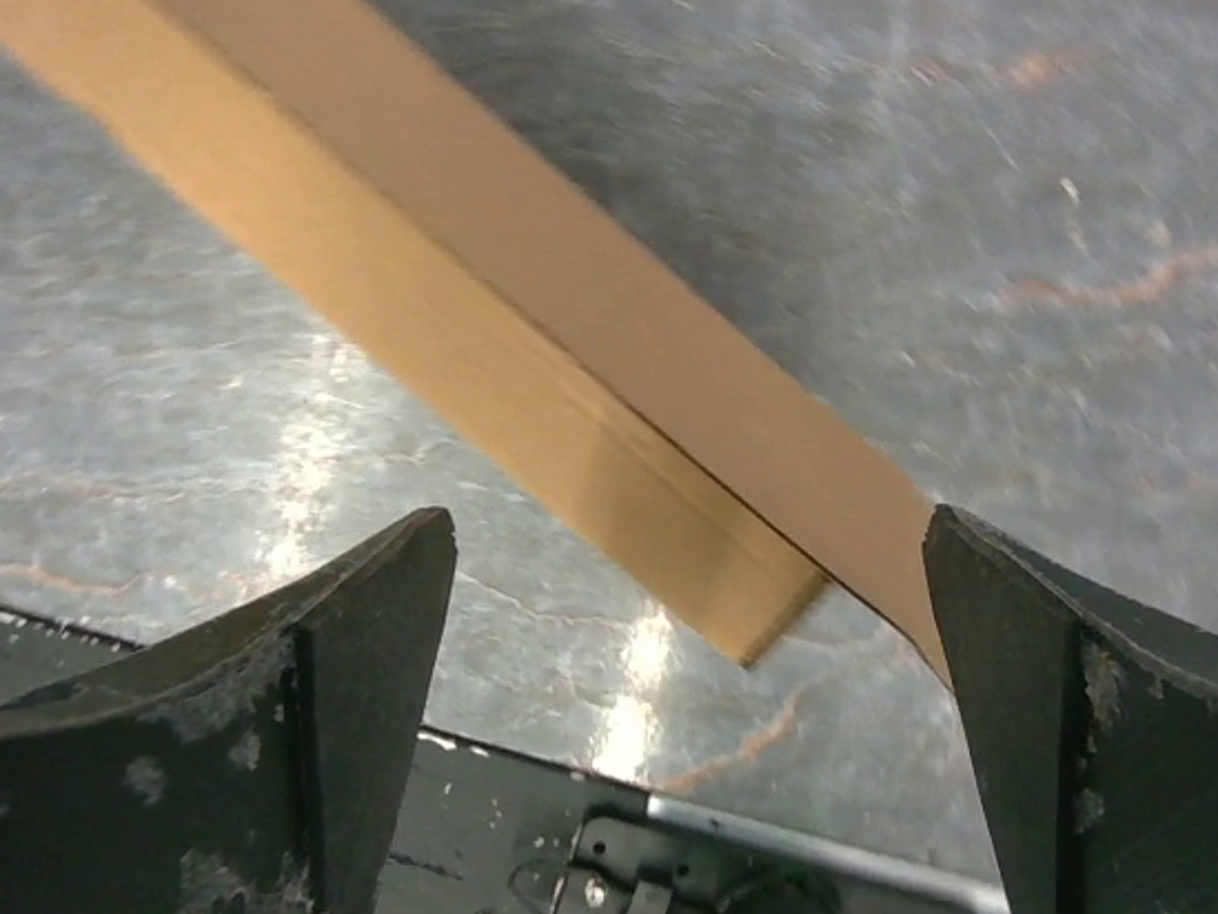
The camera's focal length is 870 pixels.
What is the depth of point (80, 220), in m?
0.364
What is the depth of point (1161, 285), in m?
0.401
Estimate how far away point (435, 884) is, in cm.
39.4
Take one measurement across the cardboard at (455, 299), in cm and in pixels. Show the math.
Physical size ≈ 6.0 cm
Edges: (393, 373), (559, 176)
Apparent size = √((559 - 393)² + (373 - 176)²) = 258 px
